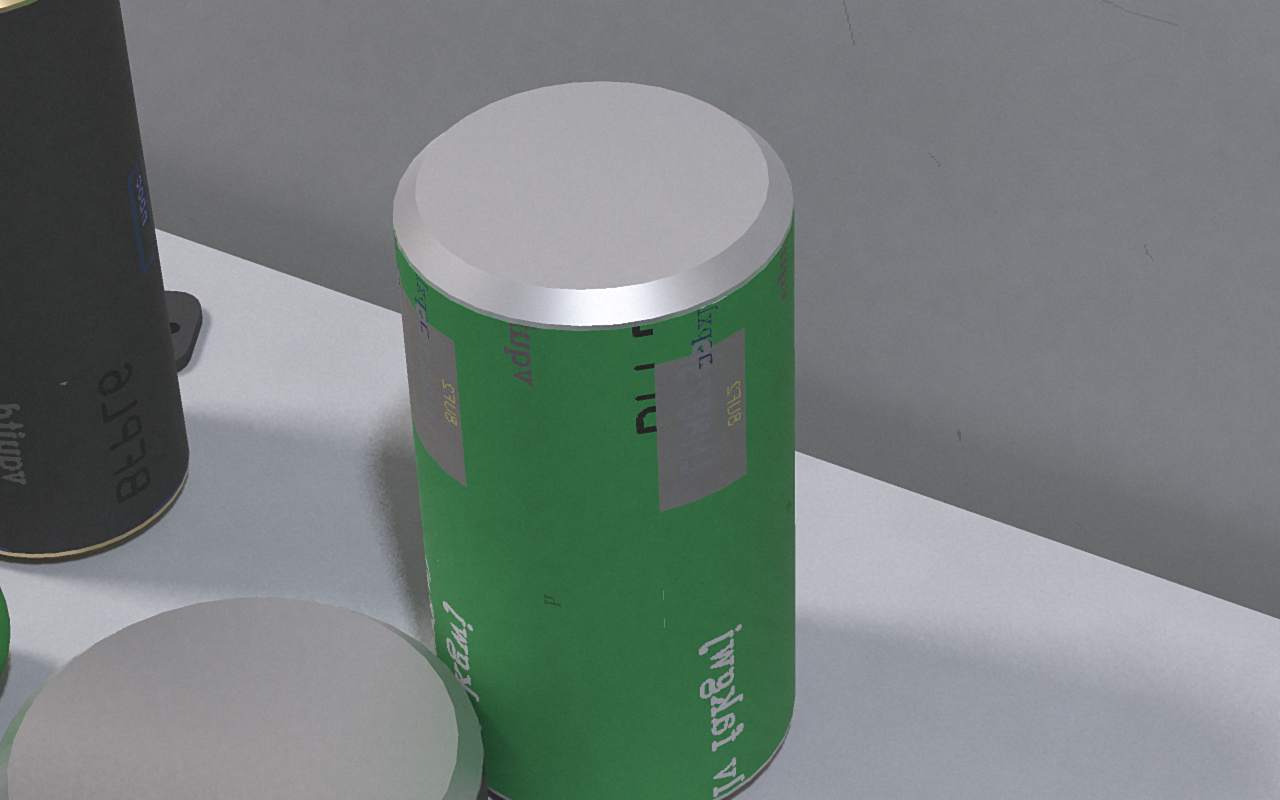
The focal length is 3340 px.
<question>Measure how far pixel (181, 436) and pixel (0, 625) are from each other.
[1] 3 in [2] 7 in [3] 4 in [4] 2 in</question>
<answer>1</answer>
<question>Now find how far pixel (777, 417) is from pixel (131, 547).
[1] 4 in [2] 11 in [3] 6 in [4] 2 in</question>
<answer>3</answer>
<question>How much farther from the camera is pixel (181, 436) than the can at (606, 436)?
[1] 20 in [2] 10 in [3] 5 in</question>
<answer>3</answer>
